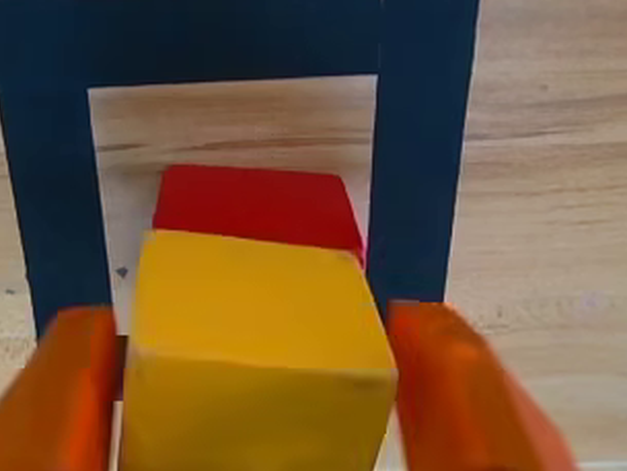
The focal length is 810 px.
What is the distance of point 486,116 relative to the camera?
0.602 ft

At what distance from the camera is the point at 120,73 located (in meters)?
0.17

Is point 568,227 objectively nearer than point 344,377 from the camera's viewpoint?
No

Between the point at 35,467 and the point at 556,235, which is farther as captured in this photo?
the point at 556,235

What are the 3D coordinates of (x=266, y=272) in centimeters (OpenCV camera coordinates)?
(-0.8, 0.6, 12.9)

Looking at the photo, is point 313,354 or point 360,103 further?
point 360,103

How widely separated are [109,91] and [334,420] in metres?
0.09

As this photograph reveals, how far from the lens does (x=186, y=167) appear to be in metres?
0.18

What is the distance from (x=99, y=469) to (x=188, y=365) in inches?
0.73

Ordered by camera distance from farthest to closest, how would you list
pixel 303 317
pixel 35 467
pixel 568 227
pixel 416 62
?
1. pixel 568 227
2. pixel 416 62
3. pixel 303 317
4. pixel 35 467

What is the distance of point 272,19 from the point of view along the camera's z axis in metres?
0.17

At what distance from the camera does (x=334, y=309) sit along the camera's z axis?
0.12 m

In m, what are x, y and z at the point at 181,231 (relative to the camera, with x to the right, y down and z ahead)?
(-0.024, -0.001, 0.147)

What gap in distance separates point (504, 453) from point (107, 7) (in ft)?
0.38

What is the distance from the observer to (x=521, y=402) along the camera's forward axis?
0.12 m

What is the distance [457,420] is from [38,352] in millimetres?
63

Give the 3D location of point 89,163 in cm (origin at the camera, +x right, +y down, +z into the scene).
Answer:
(-5.0, -1.6, 17.8)

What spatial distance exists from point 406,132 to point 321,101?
2.0 centimetres

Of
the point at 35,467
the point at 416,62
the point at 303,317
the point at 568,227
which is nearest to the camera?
the point at 35,467

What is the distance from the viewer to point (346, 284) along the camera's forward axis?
0.13 meters

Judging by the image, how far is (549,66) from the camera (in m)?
0.18

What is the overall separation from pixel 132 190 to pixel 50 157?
2.0 cm

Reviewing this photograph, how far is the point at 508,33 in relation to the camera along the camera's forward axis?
0.578 ft
